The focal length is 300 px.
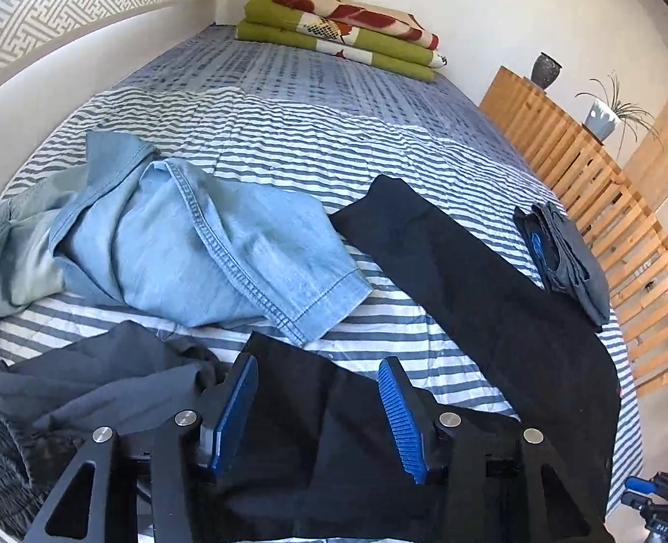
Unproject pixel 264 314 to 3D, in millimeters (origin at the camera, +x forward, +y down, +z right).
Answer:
(269, 40, -63)

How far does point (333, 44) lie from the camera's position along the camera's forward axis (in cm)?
98.4

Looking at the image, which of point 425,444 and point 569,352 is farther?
point 569,352

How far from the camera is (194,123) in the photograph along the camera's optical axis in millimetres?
456

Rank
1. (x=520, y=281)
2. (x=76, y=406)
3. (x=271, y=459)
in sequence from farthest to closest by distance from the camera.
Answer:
(x=520, y=281)
(x=271, y=459)
(x=76, y=406)

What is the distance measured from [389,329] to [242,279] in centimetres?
16.6

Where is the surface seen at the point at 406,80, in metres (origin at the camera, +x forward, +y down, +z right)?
(1.070, -0.821, 0.323)

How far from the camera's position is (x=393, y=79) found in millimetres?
1003

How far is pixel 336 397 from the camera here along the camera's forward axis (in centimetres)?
25.5

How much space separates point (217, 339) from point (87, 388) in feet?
0.442

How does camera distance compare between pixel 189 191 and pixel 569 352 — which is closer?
pixel 189 191

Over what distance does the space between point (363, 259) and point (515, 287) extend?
0.252 m

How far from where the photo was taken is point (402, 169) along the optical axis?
0.531m

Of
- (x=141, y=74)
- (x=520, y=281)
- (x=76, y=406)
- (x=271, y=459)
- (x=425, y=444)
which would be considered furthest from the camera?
(x=141, y=74)

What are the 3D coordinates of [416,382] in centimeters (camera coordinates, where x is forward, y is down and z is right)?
(29.7, 11.7, 8.9)

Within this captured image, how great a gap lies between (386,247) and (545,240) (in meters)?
0.370

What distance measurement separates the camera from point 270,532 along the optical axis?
0.550 ft

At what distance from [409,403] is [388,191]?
0.396 m

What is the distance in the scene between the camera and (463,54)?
4.504 ft

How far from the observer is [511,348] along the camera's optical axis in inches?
13.77

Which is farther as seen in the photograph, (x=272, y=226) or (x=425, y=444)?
(x=272, y=226)

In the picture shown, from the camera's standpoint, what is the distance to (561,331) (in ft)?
1.293

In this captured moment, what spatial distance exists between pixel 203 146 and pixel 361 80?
70.6 centimetres
